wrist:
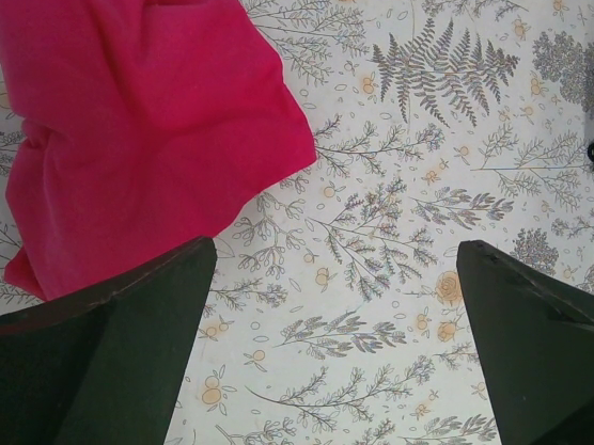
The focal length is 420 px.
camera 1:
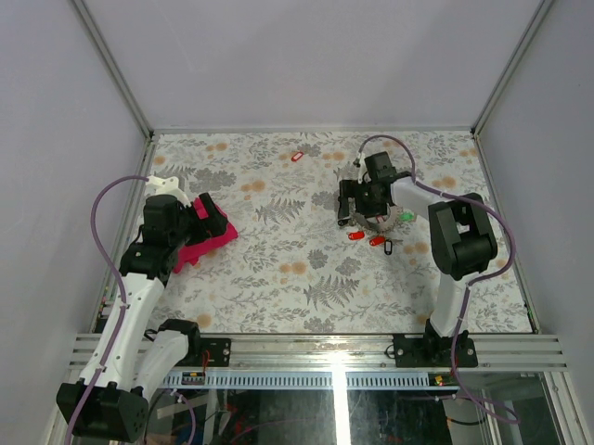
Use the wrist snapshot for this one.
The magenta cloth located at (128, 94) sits two hundred thirty-seven millimetres from the camera.
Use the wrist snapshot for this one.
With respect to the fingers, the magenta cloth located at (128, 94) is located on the left.
